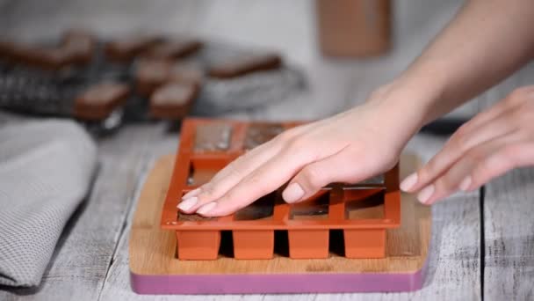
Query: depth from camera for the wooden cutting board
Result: The depth is 89.8 cm.
